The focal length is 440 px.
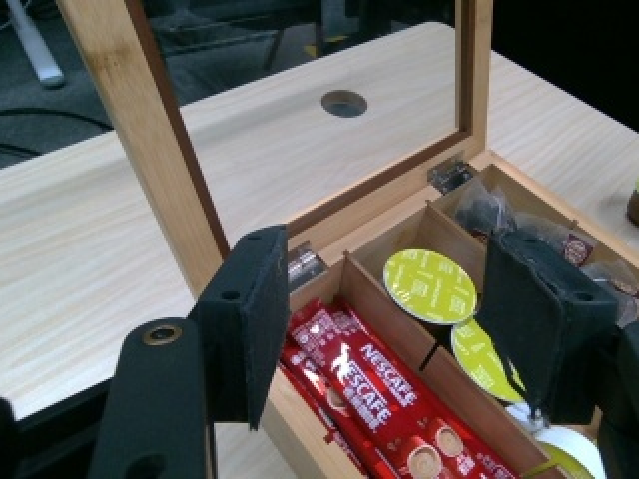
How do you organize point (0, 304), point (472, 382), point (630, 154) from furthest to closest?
point (630, 154) → point (0, 304) → point (472, 382)

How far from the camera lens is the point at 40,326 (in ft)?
0.943

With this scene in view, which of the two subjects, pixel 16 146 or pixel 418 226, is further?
pixel 16 146

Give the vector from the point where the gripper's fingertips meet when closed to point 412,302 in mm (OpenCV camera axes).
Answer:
(30, 25, 109)

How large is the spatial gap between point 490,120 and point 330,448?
0.396 m

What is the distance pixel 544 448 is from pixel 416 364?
2.85 inches

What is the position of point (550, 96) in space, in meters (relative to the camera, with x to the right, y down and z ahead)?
(0.275, -0.170, 0.496)

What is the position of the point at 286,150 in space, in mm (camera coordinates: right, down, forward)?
(-16, -45, 222)

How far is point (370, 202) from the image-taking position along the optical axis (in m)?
0.257

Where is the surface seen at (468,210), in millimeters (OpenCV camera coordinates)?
(96, -19, 272)

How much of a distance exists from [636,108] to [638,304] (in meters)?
0.610

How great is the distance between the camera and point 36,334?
28.4cm

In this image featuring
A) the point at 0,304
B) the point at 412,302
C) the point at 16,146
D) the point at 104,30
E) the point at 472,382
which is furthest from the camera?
the point at 16,146

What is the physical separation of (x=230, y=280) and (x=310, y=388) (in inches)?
6.23

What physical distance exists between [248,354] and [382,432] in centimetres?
14.9

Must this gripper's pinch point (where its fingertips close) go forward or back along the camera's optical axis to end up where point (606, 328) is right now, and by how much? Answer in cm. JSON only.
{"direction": "back", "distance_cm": 4.2}

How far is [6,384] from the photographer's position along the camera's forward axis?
264 millimetres

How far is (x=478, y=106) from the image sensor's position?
0.942 ft

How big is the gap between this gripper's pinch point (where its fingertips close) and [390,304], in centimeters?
11.9

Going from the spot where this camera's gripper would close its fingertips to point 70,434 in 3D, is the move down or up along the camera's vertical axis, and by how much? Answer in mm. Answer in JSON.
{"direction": "down", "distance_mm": 21}

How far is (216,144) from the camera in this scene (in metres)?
0.198

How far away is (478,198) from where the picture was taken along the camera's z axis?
10.60 inches

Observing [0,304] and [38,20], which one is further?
[38,20]

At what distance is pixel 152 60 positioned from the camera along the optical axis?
0.523ft

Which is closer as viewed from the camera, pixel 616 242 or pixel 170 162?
pixel 170 162

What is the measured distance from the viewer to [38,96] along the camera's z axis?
144.4cm

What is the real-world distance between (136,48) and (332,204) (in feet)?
0.410
